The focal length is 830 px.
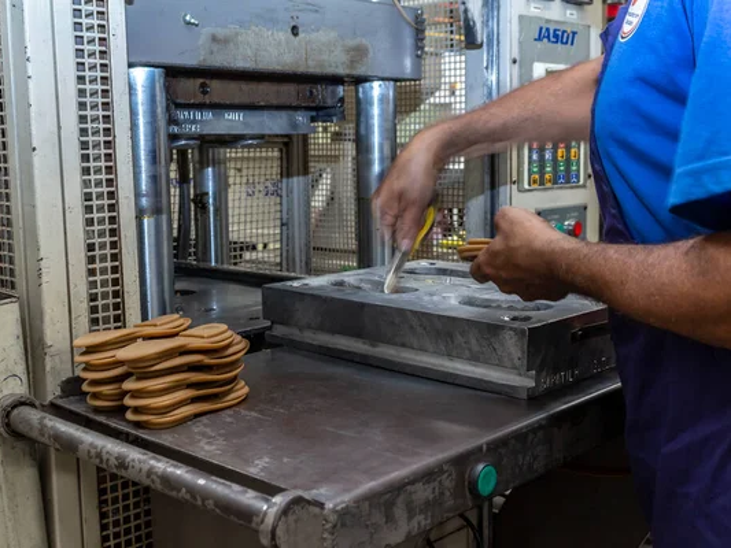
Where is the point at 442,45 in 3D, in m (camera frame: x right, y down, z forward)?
(0.18, -0.55, 1.98)

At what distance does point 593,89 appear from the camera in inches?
49.4

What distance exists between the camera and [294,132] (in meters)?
1.64

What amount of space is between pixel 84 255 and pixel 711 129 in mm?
851

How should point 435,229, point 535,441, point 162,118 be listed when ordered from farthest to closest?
point 435,229
point 162,118
point 535,441

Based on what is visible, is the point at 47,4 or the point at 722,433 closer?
the point at 722,433

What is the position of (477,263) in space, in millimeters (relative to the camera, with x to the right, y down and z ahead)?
(146, -13, 1080)

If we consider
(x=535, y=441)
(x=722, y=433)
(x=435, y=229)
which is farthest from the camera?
(x=435, y=229)

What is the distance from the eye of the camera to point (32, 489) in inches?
45.7

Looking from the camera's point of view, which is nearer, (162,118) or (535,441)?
(535,441)

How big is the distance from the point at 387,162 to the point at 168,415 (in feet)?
2.92

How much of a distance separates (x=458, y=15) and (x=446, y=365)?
1.05 metres

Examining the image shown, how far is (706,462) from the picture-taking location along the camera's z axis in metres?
0.87

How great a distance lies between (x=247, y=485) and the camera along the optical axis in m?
0.87

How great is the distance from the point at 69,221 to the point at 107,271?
0.32 ft

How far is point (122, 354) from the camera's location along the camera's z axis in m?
1.03

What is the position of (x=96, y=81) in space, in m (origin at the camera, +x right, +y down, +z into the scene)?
(-0.38, -0.27, 1.17)

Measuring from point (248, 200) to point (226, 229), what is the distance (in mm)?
101

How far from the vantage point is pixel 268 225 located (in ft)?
7.45

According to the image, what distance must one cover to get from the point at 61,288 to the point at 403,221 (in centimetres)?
53

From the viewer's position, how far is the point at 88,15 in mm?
1158

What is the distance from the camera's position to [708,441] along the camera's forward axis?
876 millimetres
